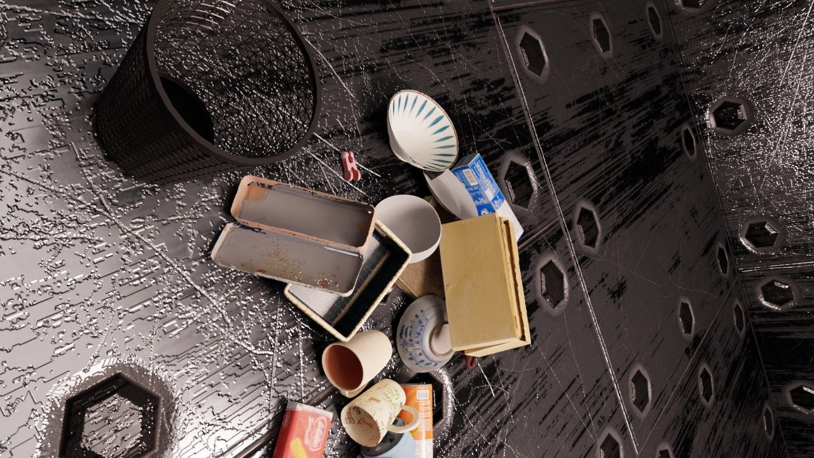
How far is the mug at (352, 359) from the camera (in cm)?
98.4
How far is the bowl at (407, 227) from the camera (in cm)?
108.7
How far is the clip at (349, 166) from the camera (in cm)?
107.2
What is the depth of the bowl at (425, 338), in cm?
110.9
